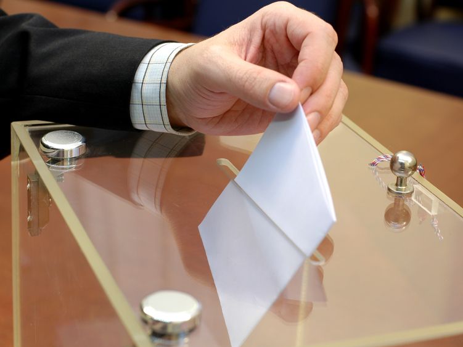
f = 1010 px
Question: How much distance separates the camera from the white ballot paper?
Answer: Approx. 0.718 metres.

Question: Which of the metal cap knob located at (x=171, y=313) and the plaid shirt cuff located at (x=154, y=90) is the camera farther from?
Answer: The plaid shirt cuff.

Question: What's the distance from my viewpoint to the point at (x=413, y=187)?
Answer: Approx. 0.835 metres.

